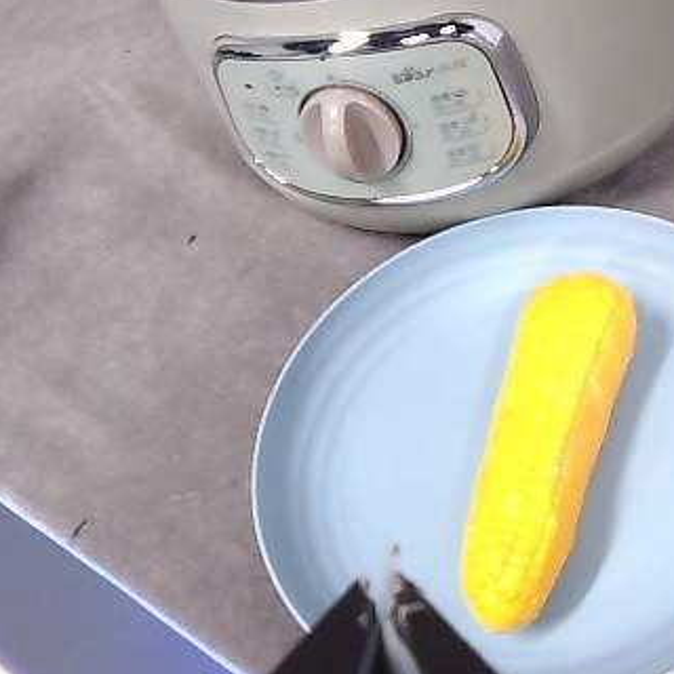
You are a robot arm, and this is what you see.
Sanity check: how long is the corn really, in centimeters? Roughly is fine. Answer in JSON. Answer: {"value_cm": 13}
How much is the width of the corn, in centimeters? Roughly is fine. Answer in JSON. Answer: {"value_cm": 3}
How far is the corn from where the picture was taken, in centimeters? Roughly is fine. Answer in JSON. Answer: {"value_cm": 32}
